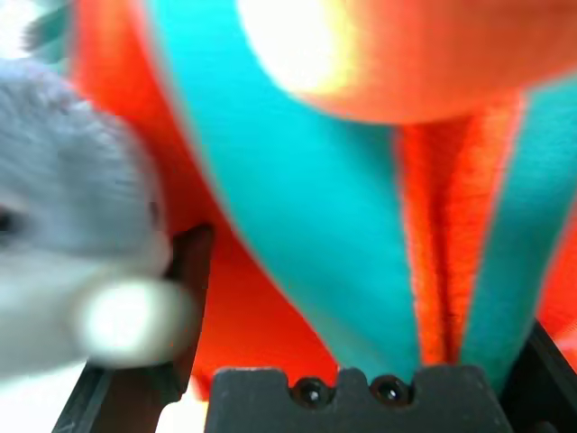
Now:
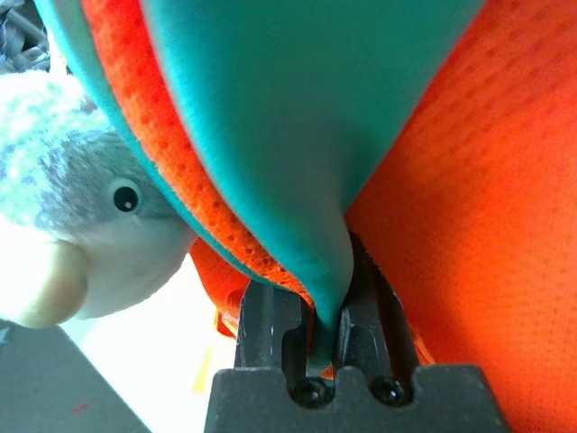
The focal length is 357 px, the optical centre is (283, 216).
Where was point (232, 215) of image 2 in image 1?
moved
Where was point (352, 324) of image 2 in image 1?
moved
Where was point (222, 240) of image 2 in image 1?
moved
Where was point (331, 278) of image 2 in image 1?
moved
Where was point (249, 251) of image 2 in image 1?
moved
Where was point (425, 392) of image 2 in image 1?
on the gripper
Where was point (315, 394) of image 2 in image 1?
on the gripper
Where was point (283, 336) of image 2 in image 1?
moved
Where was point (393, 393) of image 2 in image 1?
on the gripper
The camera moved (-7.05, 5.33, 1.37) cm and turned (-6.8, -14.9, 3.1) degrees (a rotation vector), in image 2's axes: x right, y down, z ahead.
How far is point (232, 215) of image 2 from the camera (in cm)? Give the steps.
In image 1: it moved, so can't triangulate
Depth by eye ≈ 7.2 cm
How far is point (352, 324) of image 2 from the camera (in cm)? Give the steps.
In image 1: it moved, so can't triangulate
Depth by eye ≈ 8.0 cm
